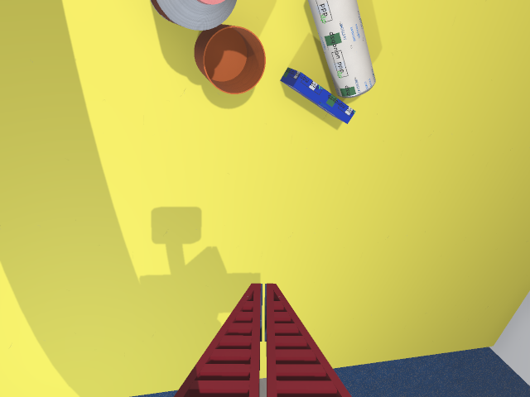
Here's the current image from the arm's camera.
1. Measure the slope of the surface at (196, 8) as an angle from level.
roughly 63°
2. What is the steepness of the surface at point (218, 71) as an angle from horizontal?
roughly 0°
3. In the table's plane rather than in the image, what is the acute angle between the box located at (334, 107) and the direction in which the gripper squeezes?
roughly 33°
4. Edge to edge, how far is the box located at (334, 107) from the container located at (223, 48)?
roughly 5.1 cm
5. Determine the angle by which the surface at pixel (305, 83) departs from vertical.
roughly 90°
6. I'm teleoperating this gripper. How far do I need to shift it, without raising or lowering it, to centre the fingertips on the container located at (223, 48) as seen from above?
roughly 8.0 cm
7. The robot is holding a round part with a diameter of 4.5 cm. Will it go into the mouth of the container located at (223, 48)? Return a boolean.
true
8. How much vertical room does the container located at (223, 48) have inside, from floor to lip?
roughly 7.1 cm
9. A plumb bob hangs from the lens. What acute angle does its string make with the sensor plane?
roughly 57°
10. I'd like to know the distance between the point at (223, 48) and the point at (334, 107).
roughly 15.9 cm
